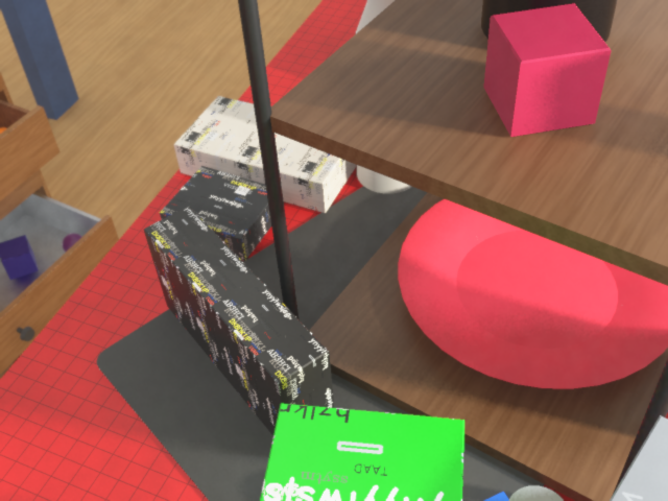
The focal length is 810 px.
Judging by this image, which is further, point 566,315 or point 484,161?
point 566,315

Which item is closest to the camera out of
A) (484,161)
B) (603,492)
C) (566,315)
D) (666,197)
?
(666,197)

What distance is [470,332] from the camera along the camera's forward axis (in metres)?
0.604

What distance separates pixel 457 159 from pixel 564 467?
0.236 meters

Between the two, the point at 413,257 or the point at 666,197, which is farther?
the point at 413,257

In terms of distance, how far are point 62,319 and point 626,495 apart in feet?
1.572

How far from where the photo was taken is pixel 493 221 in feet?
2.247

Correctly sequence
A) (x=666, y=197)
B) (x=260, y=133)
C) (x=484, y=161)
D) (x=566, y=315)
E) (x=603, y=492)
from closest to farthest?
(x=666, y=197)
(x=484, y=161)
(x=260, y=133)
(x=603, y=492)
(x=566, y=315)

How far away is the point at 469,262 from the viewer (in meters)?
0.660

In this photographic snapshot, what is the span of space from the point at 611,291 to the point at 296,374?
274 millimetres

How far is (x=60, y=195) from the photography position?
1817 millimetres

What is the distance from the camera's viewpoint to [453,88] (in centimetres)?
46.8

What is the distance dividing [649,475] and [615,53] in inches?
10.24

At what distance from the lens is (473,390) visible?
22.77 inches

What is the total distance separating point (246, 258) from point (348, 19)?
401 mm

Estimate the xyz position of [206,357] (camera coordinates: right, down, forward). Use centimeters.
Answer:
(-9.9, 8.3, 62.6)

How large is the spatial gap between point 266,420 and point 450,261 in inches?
7.90

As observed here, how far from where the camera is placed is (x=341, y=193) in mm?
752

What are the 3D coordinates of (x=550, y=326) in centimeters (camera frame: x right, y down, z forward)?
(16.3, 5.7, 61.0)

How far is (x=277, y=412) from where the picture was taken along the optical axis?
1.747 feet

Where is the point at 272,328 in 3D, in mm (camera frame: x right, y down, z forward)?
(-40, 51, 527)

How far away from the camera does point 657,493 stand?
32.9 cm

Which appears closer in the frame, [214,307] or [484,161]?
[484,161]
